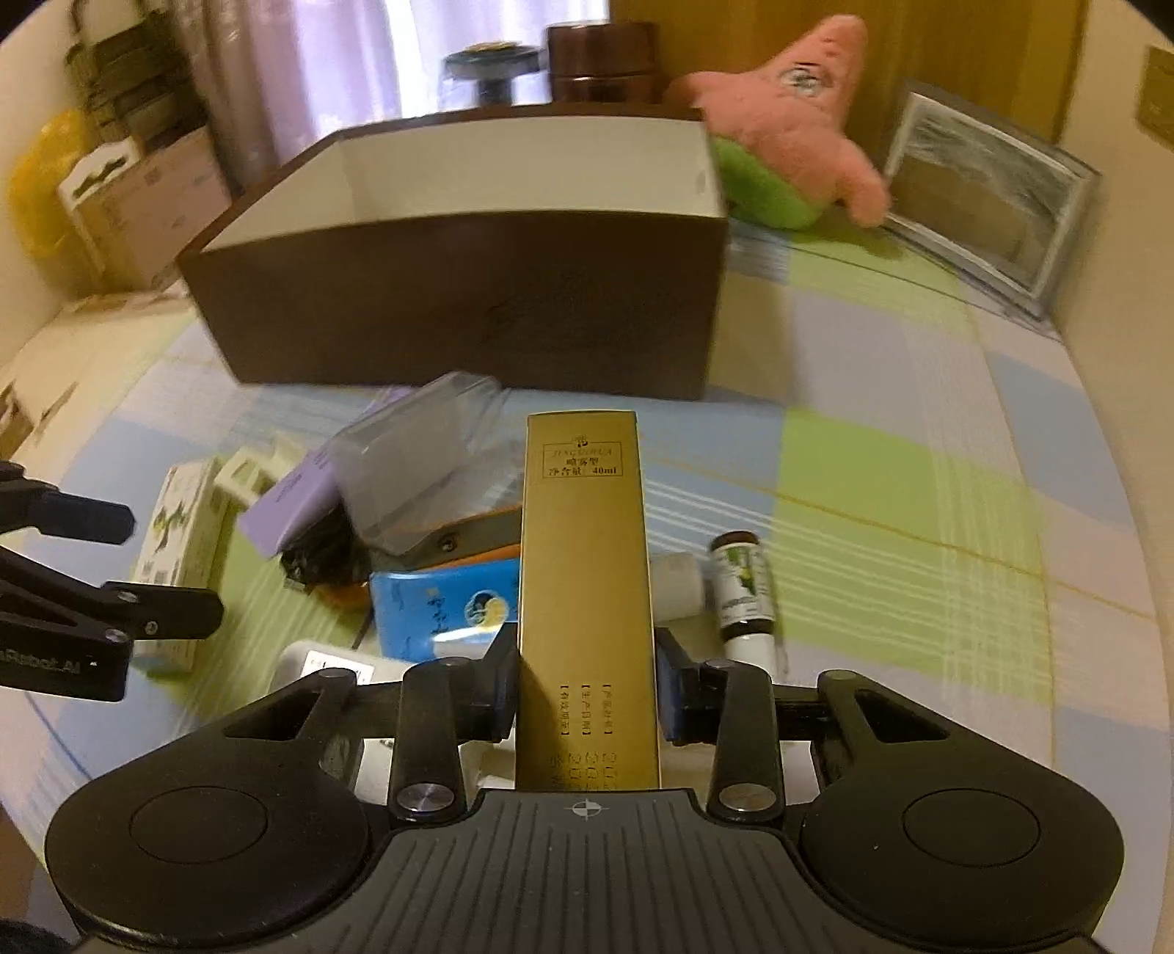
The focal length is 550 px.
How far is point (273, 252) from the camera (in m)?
0.25
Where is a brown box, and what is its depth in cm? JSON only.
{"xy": [470, 309], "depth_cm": 28.0}
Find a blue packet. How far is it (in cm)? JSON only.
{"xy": [441, 606], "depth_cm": 22.7}
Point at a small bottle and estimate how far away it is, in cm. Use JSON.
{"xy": [742, 595], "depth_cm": 21.7}
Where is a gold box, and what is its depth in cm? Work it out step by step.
Pixel: (588, 580)
Endpoints: (520, 602), (651, 599)
Size in pixels = √((651 - 520)² + (602 - 599)²) = 131 px
Real size ≈ 3.1 cm
Distance = focal length × real size / size in pixels = 550 × 3.1 / 131 = 13.0 cm
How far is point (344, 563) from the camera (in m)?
0.23
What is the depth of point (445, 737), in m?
0.07
